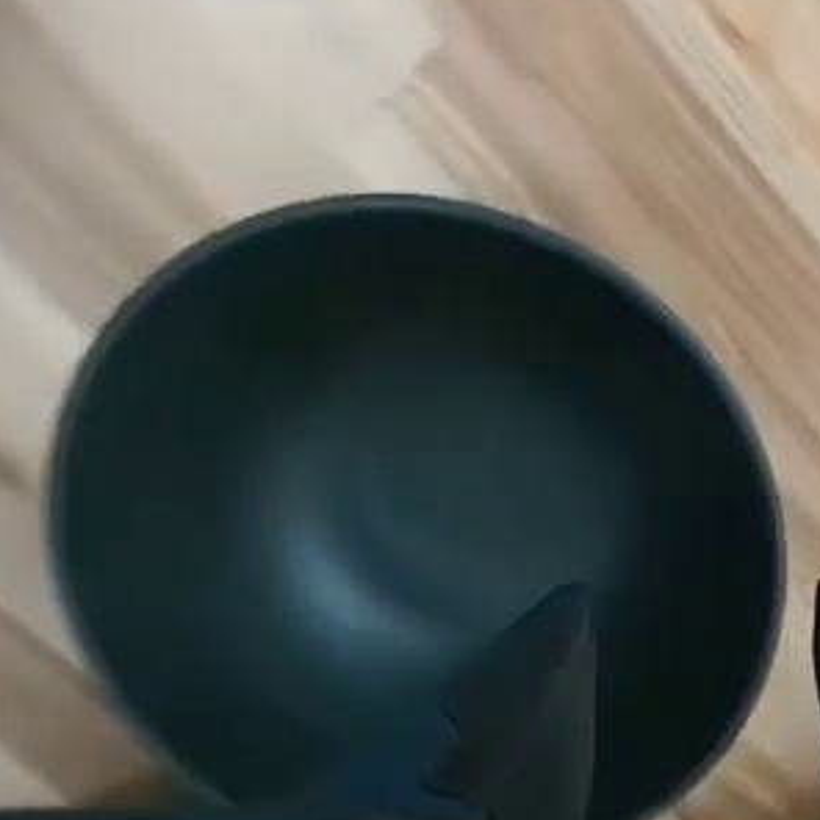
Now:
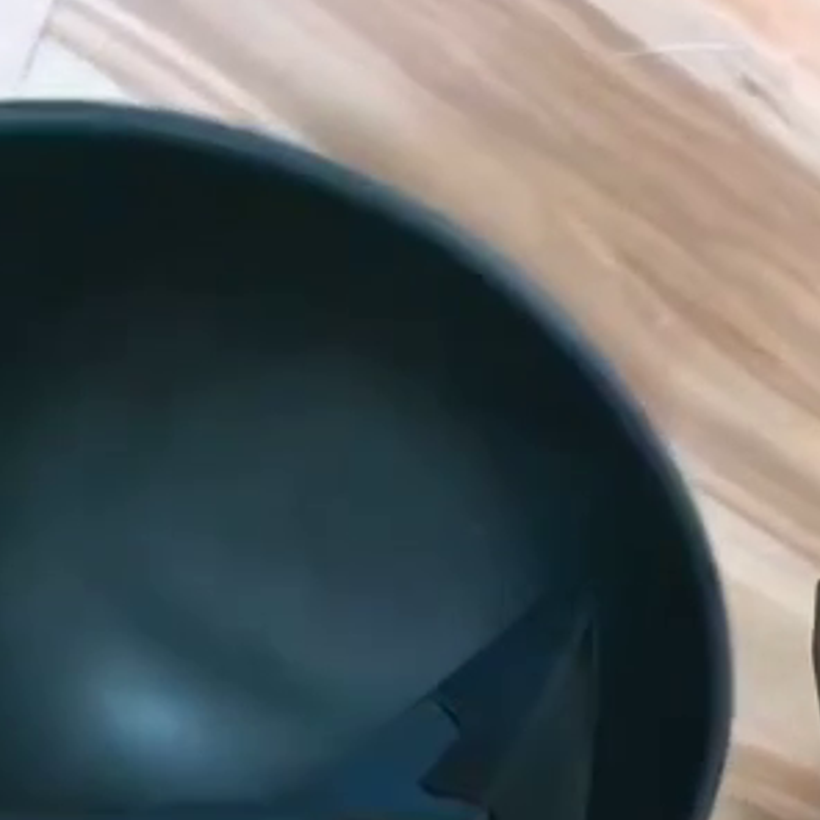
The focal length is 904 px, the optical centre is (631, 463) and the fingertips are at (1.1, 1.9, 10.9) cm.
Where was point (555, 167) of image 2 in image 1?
[704, 272]
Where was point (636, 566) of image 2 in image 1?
[713, 564]
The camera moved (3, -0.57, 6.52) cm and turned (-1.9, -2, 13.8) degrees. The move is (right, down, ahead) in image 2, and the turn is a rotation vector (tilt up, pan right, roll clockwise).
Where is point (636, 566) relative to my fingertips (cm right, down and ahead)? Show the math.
In image 1: (713, 564)
Lens distortion: small
Without the rotation = (713, 564) rotated by (1.9, 2, -13.8) degrees = (763, 508)
Parallax in x = 763 - 636 = 127 px
Pixels from centre = 763 - 631 = 132 px
Depth = (focal length · move right - pixels from centre · move ahead) / parallax = (904 · 3 - 132 · 6.52) / 127 = (2712 - 860.64) / 127 = 1851.36 / 127 = 14.6 cm
Right of the camera = (x - centre x) · depth / focal length = (636 - 631) · 14.6 / 904 = 0.1 cm
Down from the camera = (y - centre y) · depth / focal length = (566 - 463) · 14.6 / 904 = 1.7 cm
From the fingertips = (right, down, depth) - fingertips = (0.1, 1.7, 14.6) - (1.1, 1.9, 10.9) = (-1.0, -0.2, 3.7) cm
Between the fingers? no
